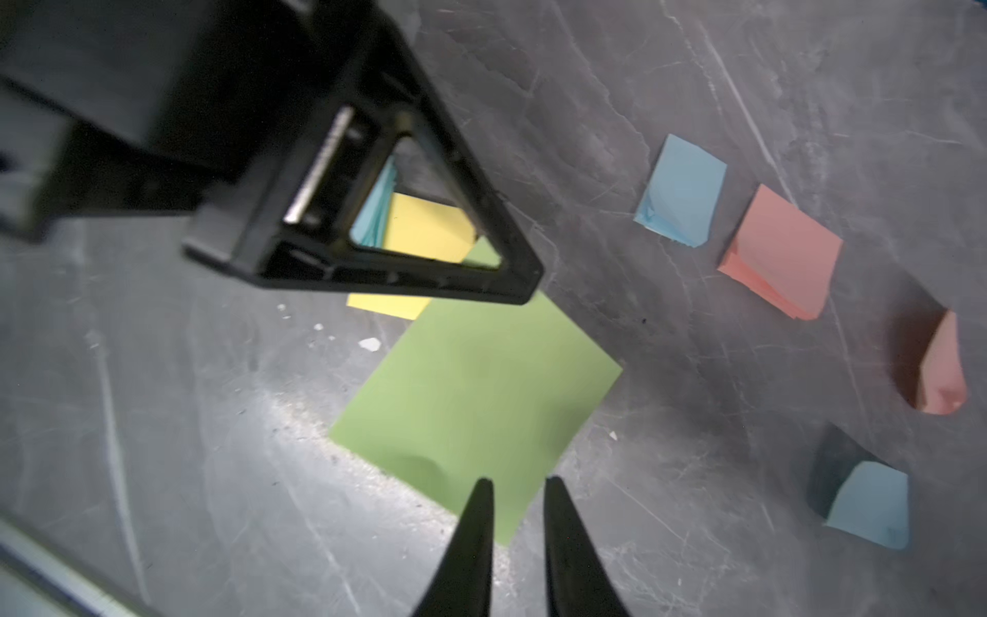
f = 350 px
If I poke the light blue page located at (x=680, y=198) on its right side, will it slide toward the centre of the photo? yes
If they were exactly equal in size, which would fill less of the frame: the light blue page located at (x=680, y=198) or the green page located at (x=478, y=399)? the light blue page
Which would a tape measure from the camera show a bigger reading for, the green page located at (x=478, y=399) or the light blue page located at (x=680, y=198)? the light blue page
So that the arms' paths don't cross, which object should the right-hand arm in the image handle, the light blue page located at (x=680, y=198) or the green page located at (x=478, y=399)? the light blue page
